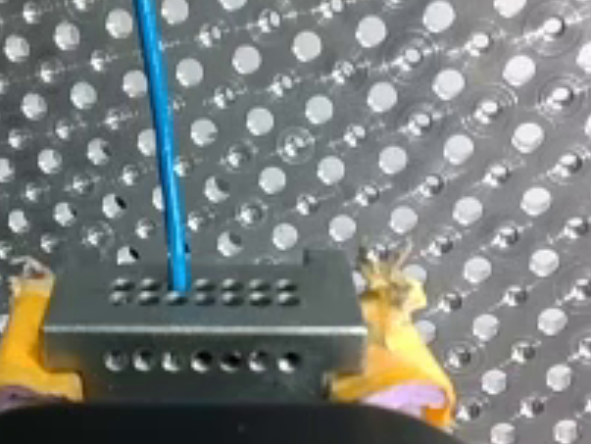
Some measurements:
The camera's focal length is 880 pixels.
The surface at 460,345 — depth in millimetres? Use a full sentence.
=> The surface at 460,345 has a depth from the camera of 303 millimeters.
Between the surface at 566,27 and the surface at 216,192, what's the distance in millimetres? Use a full sentence.
=> The estimated distance from the surface at 216,192 to the surface at 566,27 is 121 millimeters.
what depth is the surface at 401,145 at
Use millimetres. Use a full sentence.
=> The surface at 401,145 is at a depth of 287 millimeters.
the surface at 216,192 further than 200 millimeters from cam
(Y/N)
=> Y.
What's the range from the camera to the surface at 566,27 in millimetres? Use a full sentence.
=> From the viewpoint of this photo, the surface at 566,27 is 267 millimeters away.
